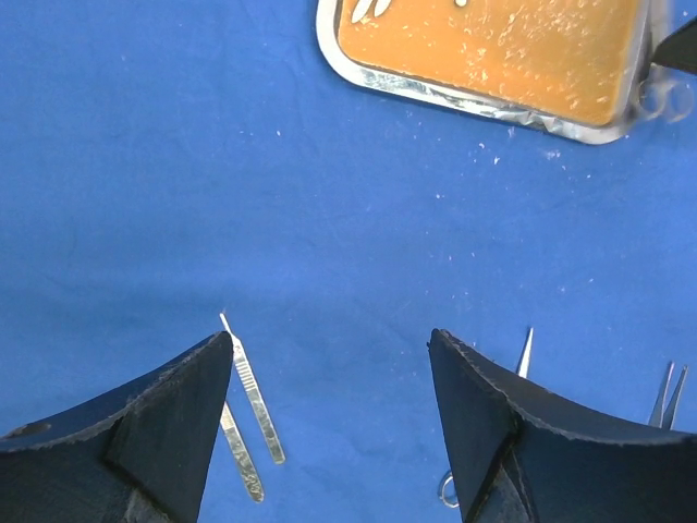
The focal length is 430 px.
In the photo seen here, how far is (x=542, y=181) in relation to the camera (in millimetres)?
333

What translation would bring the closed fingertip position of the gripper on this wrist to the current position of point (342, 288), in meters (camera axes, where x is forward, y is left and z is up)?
(0.161, 0.001, 0.008)

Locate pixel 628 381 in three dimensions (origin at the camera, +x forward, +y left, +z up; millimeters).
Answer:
(374, -243, -104)

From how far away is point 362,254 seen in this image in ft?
1.016

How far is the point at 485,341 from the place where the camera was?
339 millimetres

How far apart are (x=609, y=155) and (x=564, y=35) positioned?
10.0 centimetres

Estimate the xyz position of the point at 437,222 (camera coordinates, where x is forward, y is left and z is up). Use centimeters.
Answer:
(31.9, -6.1, 3.2)

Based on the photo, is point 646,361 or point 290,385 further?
point 646,361

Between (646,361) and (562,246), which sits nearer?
(562,246)

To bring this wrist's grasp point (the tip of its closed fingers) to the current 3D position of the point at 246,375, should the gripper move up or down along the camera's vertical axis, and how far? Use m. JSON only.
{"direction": "down", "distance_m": 0.055}

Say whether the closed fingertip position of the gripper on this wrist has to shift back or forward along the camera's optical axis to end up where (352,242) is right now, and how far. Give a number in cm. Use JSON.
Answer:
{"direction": "forward", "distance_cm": 15.9}

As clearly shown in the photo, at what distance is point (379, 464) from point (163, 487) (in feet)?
0.899

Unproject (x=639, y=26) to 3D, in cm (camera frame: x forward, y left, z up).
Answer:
(33.0, -22.3, 18.7)

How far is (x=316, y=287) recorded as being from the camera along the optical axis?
0.306 m

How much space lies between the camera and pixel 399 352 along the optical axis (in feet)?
1.065

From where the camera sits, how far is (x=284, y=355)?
1.009ft

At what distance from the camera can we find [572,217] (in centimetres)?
34.2

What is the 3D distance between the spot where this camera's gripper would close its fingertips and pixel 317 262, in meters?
0.159

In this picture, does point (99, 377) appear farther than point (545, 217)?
No

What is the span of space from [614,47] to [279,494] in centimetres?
43.3

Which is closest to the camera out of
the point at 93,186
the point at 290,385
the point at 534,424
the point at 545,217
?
the point at 534,424

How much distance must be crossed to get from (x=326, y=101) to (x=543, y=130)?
0.557 ft

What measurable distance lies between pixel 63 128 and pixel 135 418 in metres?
0.258

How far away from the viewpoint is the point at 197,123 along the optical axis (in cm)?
27.8

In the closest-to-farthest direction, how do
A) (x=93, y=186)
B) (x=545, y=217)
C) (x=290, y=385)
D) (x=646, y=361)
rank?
(x=93, y=186)
(x=290, y=385)
(x=545, y=217)
(x=646, y=361)

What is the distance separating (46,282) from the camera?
270mm

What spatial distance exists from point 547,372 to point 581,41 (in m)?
0.264
